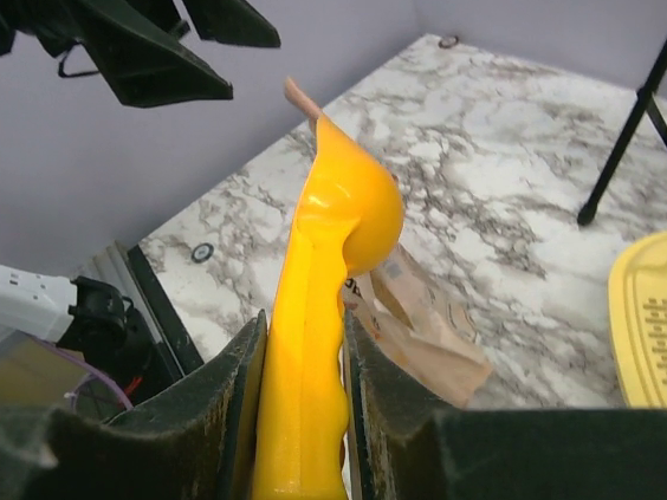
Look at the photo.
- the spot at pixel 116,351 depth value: 23 inches.
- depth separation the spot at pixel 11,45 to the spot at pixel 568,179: 11 inches.
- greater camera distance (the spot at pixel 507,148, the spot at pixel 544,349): The spot at pixel 507,148.
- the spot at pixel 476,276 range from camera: 22 inches.
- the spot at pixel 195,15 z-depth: 13 inches.
